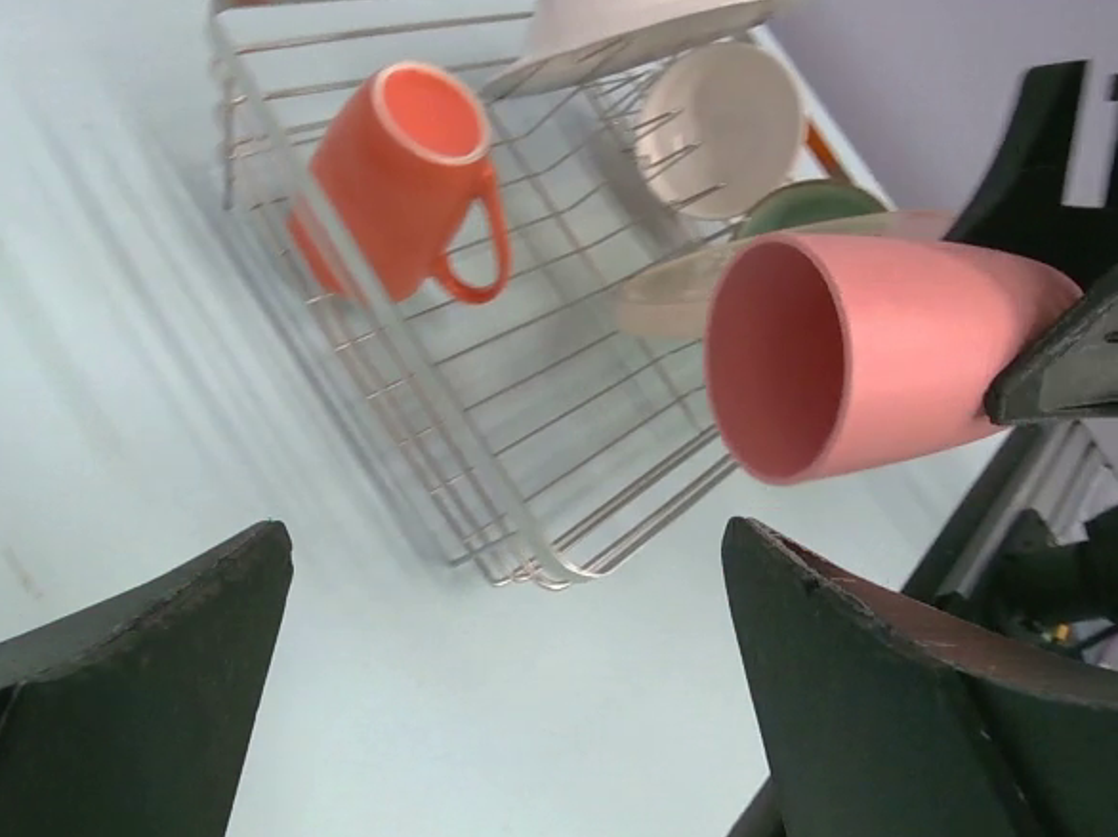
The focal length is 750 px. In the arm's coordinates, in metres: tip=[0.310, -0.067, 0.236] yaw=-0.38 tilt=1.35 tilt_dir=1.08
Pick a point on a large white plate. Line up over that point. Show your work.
Large white plate: at (632, 23)
Spot straight below the gripper: (283, 686)
Offset right in the picture ≈ 0.107 m
Offset up in the picture ≈ 0.320 m
Picture right, in the arm's axes = (cos(yaw), sin(yaw)) = (cos(-0.38), sin(-0.38)) = (0.929, -0.371)
Picture up, in the arm's axes = (-sin(yaw), cos(yaw)) = (0.371, 0.929)
Move = offset right × picture right + offset up × picture up = 0.107 × (0.929, -0.371) + 0.320 × (0.371, 0.929) = (0.218, 0.258) m
Target = tip + move = (0.310, -0.067) + (0.218, 0.258) = (0.528, 0.191) m
Distance to move = √(0.218² + 0.258²) = 0.338 m
Lined up before the move (within 0.02 m)? 0.338 ≥ 0.02, so no
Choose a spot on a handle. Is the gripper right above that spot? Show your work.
Handle: at (500, 231)
Spot straight below the gripper: (283, 686)
Offset right in the picture ≈ 0.061 m
Offset up in the picture ≈ 0.211 m
Picture right, in the arm's axes = (cos(yaw), sin(yaw)) = (cos(-0.38), sin(-0.38)) = (0.929, -0.371)
Picture up, in the arm's axes = (-sin(yaw), cos(yaw)) = (0.371, 0.929)
Move = offset right × picture right + offset up × picture up = 0.061 × (0.929, -0.371) + 0.211 × (0.371, 0.929) = (0.135, 0.173) m
Target = tip + move = (0.310, -0.067) + (0.135, 0.173) = (0.445, 0.106) m
Distance to move = √(0.135² + 0.173²) = 0.219 m
Lined up (within 0.02 m)? 0.219 ≥ 0.02, so no
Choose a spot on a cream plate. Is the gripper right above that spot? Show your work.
Cream plate: at (661, 294)
Spot straight below the gripper: (283, 686)
Offset right in the picture ≈ 0.159 m
Offset up in the picture ≈ 0.206 m
Picture right, in the arm's axes = (cos(yaw), sin(yaw)) = (cos(-0.38), sin(-0.38)) = (0.929, -0.371)
Picture up, in the arm's axes = (-sin(yaw), cos(yaw)) = (0.371, 0.929)
Move = offset right × picture right + offset up × picture up = 0.159 × (0.929, -0.371) + 0.206 × (0.371, 0.929) = (0.224, 0.132) m
Target = tip + move = (0.310, -0.067) + (0.224, 0.132) = (0.534, 0.065) m
Distance to move = √(0.224² + 0.132²) = 0.260 m
Lined up (within 0.02 m)? 0.260 ≥ 0.02, so no
